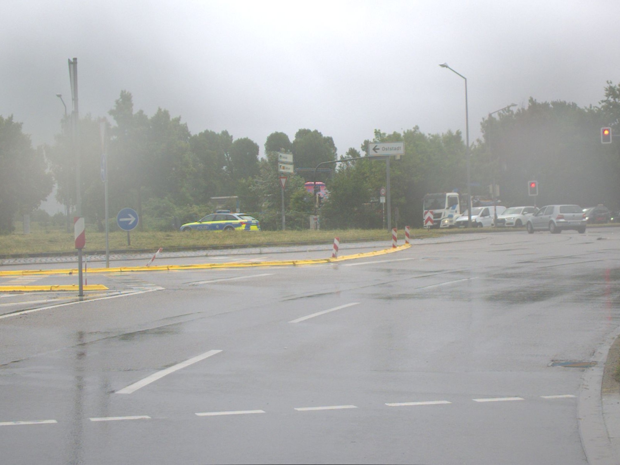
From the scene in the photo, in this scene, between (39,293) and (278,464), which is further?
(39,293)

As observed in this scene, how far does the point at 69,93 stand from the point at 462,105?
26.4 m

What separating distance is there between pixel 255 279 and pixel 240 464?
1669 cm

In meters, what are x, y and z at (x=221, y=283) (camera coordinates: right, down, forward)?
(-1.54, 0.89, 23.20)

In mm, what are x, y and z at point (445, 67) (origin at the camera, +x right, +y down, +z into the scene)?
(4600, -5560, 45116)

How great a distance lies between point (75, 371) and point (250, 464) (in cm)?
1346

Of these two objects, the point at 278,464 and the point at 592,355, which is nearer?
the point at 278,464

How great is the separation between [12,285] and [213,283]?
137 inches

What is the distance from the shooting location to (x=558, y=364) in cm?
1266

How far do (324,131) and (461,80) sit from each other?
4.96 meters

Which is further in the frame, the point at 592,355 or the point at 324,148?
the point at 324,148

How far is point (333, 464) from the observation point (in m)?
7.77

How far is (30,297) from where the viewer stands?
67.8ft

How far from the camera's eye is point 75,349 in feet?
68.3

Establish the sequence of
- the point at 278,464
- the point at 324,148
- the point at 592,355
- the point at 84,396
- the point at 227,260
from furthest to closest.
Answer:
the point at 324,148 > the point at 227,260 > the point at 84,396 > the point at 592,355 > the point at 278,464

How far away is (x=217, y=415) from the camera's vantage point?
951 cm

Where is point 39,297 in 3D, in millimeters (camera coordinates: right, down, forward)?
(-4214, 1011, 20690)

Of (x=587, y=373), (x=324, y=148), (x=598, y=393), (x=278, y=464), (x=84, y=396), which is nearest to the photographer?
(x=278, y=464)

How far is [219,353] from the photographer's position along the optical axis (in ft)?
43.0

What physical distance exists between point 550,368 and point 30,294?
1127 cm

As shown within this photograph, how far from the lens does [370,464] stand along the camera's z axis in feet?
25.3

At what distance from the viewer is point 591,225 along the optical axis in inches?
2524

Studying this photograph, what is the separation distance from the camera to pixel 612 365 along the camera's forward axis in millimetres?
12721
